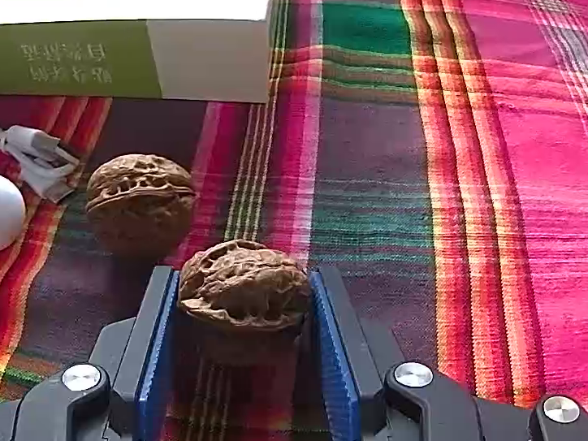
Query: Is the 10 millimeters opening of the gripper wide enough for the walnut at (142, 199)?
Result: no
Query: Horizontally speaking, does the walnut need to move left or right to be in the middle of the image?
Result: right
